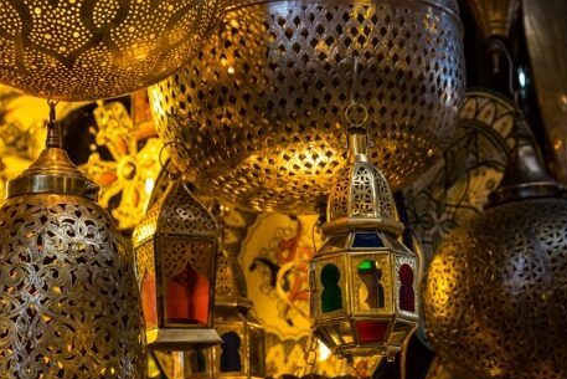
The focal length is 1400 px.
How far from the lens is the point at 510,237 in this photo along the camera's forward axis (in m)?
1.20

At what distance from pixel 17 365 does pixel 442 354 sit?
1.63 ft

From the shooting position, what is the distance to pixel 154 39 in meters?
0.77

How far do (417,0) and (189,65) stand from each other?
0.51 feet

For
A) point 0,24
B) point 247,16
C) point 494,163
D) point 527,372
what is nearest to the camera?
point 0,24

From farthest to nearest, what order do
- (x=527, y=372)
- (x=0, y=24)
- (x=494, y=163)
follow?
(x=494, y=163)
(x=527, y=372)
(x=0, y=24)

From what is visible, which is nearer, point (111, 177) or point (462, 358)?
point (462, 358)

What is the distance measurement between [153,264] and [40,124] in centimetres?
75

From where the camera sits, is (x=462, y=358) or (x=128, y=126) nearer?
(x=462, y=358)

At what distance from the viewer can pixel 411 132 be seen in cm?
93

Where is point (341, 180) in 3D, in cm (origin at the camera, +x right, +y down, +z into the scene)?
(4, -1, 88)

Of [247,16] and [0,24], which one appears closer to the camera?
[0,24]

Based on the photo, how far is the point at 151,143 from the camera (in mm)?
1473

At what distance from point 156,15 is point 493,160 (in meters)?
0.76

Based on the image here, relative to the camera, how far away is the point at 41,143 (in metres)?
1.65

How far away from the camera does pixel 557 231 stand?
1.20 meters

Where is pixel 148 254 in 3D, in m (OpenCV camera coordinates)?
(-0.09, 0.04, 0.95)

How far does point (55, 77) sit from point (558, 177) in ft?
2.75

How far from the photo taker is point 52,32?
0.76 m

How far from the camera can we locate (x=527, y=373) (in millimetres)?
1175

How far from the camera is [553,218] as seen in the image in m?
1.21

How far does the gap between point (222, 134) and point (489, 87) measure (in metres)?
0.65

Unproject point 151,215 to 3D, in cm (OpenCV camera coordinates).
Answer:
(-9, 2, 97)
